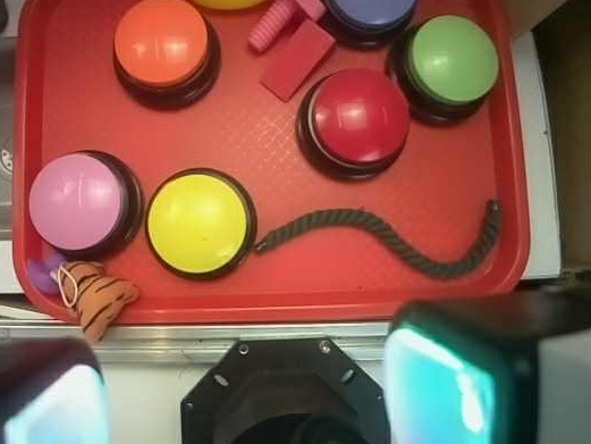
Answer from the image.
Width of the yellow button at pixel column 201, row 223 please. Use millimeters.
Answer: 82 millimetres
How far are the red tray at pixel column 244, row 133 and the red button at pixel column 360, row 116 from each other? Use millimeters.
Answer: 91 millimetres
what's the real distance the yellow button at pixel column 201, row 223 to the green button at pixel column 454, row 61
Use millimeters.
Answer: 226 millimetres
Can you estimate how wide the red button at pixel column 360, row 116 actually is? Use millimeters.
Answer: 76 millimetres
